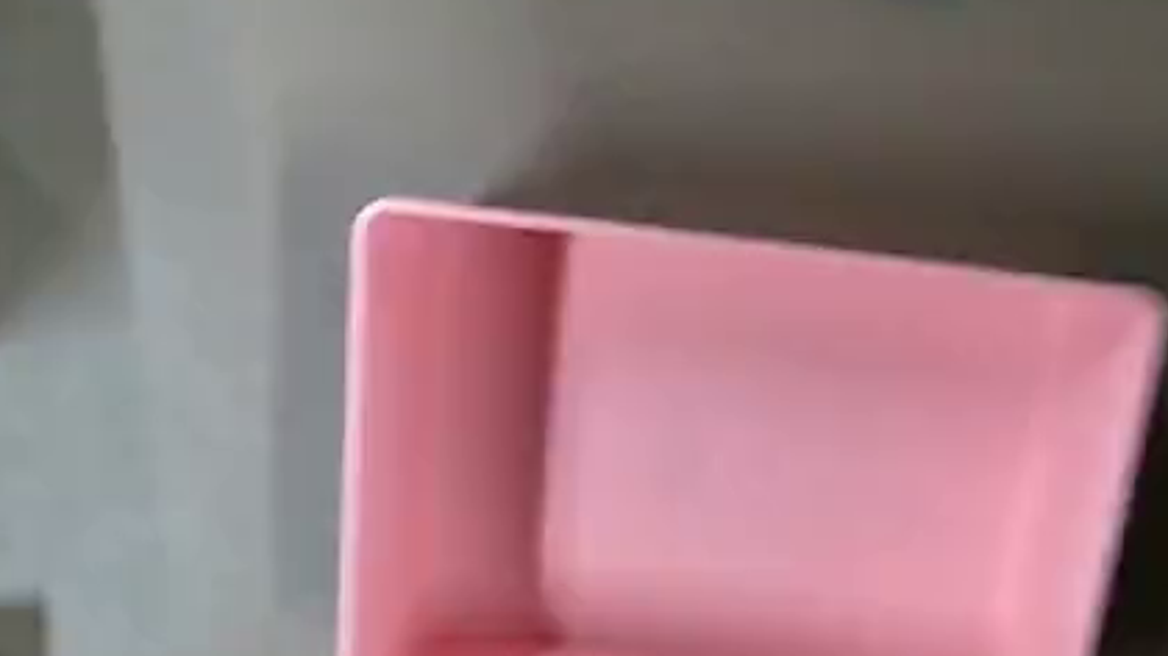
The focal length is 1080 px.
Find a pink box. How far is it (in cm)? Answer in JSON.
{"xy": [716, 512], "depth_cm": 55.0}
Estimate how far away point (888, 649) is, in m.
0.56
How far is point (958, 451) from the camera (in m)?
0.54
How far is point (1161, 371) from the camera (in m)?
0.52
